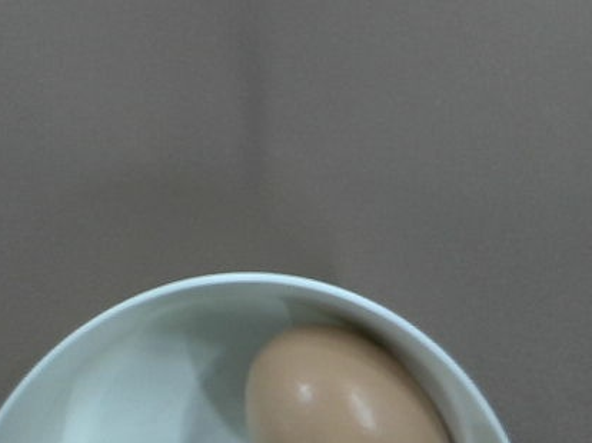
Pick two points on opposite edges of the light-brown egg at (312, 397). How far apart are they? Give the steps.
True size ≈ 4.2 cm
Endpoints: (246, 397), (426, 397)
Size in pixels = 426 - 246 = 180 px
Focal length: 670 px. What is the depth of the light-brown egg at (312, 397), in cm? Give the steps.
Depth = focal length * true size / size in pixels = 670 * 4.2 / 180 = 15.6 cm
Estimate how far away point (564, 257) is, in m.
0.186
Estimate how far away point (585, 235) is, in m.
0.186
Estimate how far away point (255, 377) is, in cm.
16.1
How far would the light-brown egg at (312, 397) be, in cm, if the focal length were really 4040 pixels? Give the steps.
Depth = focal length * true size / size in pixels = 4040 * 4.2 / 180 = 94.3 cm
